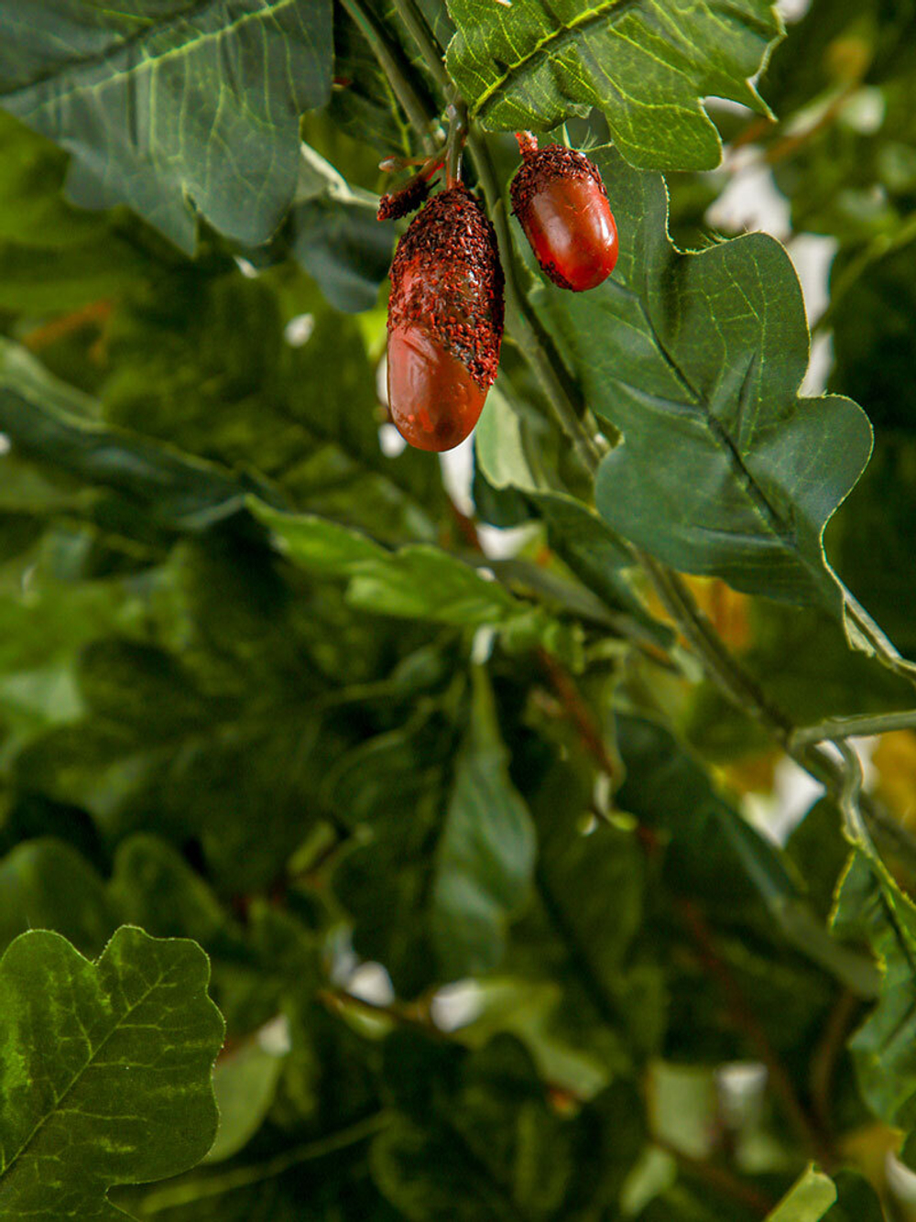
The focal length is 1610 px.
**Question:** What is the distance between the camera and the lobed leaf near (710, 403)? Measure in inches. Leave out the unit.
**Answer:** 8.4

